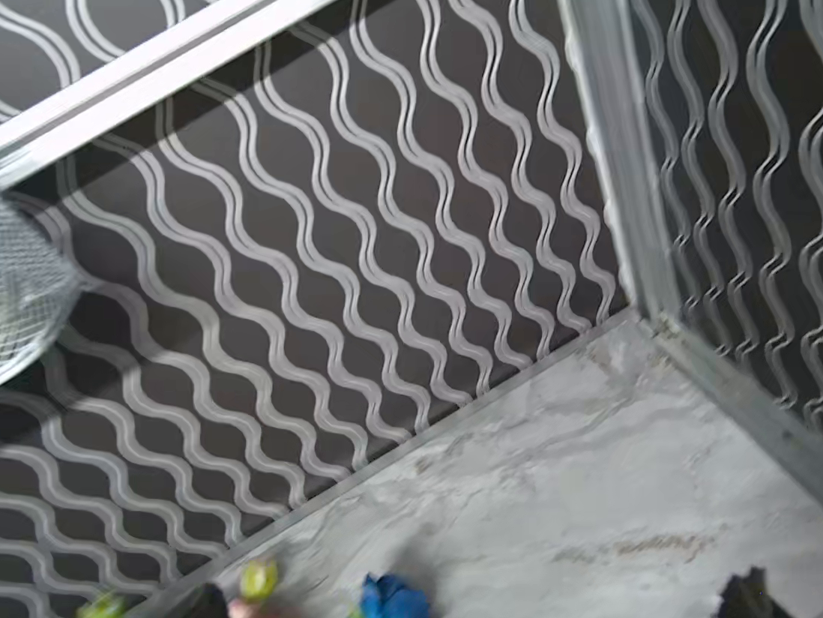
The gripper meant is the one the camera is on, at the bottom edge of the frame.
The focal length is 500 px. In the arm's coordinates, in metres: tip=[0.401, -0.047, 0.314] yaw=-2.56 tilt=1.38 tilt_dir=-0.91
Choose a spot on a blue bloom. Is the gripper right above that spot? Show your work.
Blue bloom: pixel (396, 612)
Going straight down, the gripper lands: below the image
Gap right in the image ≈ -0.164 m
Gap up in the image ≈ 0.128 m
Image right, in the arm's axes = (cos(yaw), sin(yaw)) = (cos(-2.56), sin(-2.56)) = (-0.836, -0.549)
Image up, in the arm's axes = (-sin(yaw), cos(yaw)) = (0.549, -0.836)
Move = gap right · image right + gap up · image up = -0.164 · (-0.836, -0.549) + 0.128 · (0.549, -0.836) = (0.207, -0.017) m
New position = tip + move = (0.401, -0.047) + (0.207, -0.017) = (0.608, -0.064) m
Length of the move = √(0.207² + (-0.017)²) = 0.208 m
Lined up (within 0.02 m)? 0.208 ≥ 0.02, so no
